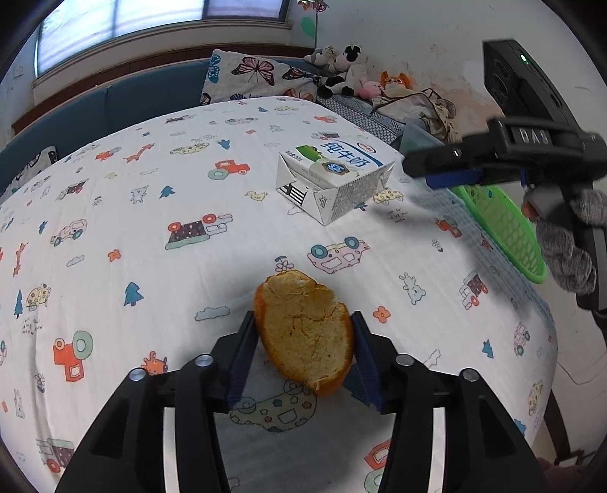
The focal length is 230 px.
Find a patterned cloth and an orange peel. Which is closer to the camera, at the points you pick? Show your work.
Patterned cloth: pixel (113, 212), depth ≈ 16.5 cm
Orange peel: pixel (305, 334), depth ≈ 10.3 cm
Comparison: 10.3 < 16.5
Closer to the camera: orange peel
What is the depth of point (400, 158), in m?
0.32
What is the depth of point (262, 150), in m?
0.26
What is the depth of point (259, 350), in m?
0.12
